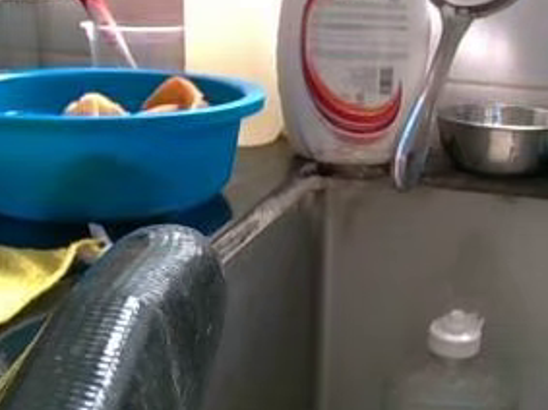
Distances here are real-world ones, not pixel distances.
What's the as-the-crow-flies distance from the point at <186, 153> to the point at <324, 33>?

14.9 centimetres

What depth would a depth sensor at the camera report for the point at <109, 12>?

53.0 centimetres

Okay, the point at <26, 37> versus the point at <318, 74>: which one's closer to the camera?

the point at <318, 74>

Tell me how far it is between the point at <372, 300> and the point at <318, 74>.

15.0 centimetres

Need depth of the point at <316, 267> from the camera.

49.1 centimetres

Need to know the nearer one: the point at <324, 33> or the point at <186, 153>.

the point at <186, 153>

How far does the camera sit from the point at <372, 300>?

50.0 centimetres

